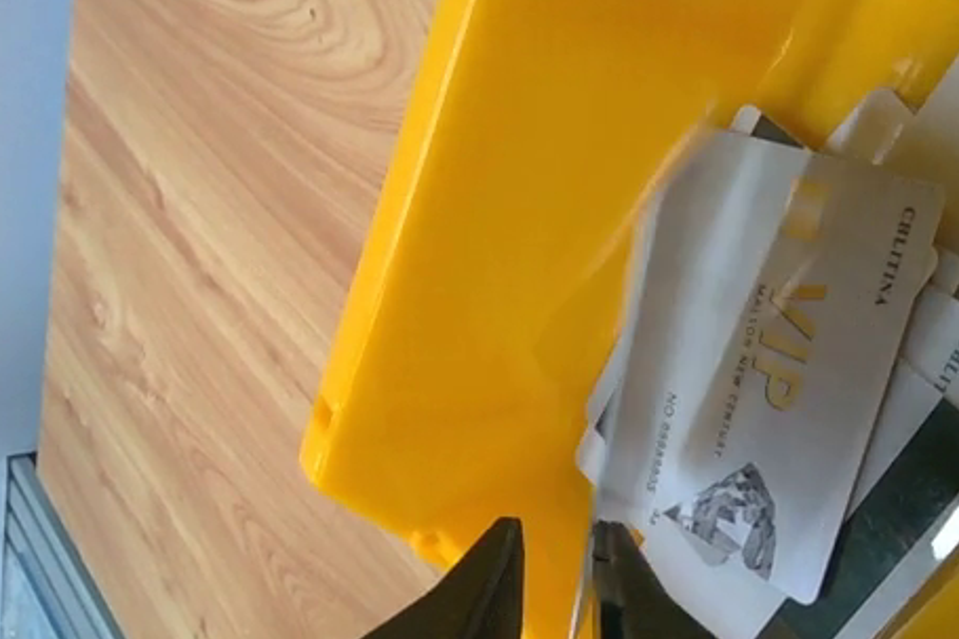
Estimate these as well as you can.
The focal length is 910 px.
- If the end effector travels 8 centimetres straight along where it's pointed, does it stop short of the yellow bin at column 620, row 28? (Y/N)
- N
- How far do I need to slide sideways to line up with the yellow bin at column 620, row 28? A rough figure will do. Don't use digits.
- one centimetre to the right
